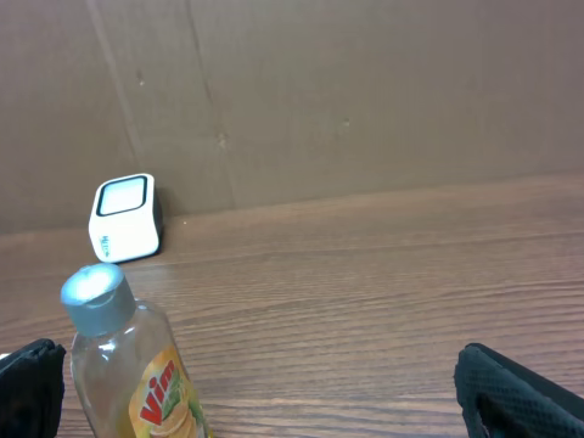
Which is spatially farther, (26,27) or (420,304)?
(26,27)

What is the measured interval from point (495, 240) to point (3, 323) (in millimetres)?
587

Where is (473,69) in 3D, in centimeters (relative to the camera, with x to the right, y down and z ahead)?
(23.5, -19.3, 52.3)

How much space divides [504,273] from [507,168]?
235mm

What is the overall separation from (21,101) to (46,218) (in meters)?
0.216

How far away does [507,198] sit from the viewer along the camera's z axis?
542mm

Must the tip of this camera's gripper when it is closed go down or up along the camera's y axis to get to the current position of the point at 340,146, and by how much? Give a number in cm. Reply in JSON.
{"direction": "up", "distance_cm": 14.1}

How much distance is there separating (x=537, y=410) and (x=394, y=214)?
48.9 centimetres

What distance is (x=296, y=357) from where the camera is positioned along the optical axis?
0.342 metres

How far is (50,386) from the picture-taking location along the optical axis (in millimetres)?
86

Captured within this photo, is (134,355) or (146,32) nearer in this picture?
(134,355)

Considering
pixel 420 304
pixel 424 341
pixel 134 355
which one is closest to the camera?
pixel 134 355

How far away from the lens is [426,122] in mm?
560

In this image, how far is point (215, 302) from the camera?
0.429 metres

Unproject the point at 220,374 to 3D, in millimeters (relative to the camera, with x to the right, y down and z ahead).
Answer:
(-61, 134, 336)

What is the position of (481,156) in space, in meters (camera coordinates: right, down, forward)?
(0.268, -0.089, 0.574)

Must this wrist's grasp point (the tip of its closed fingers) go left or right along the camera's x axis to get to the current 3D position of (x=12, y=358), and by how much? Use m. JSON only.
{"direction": "left", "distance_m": 0.051}

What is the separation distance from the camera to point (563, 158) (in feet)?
1.854

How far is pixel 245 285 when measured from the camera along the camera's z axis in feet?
1.477

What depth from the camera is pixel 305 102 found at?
1.848 ft

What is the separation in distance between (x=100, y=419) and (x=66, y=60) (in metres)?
0.557

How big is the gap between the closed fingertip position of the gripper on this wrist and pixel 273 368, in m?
0.258

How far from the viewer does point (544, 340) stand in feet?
1.061

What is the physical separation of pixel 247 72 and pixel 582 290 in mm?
460

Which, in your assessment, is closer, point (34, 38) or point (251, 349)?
point (251, 349)

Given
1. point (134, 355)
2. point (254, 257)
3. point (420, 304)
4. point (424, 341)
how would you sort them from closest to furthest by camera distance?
point (134, 355) < point (424, 341) < point (420, 304) < point (254, 257)

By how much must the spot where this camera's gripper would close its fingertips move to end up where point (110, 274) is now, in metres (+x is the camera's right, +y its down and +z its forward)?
(-0.084, -0.007, 0.095)
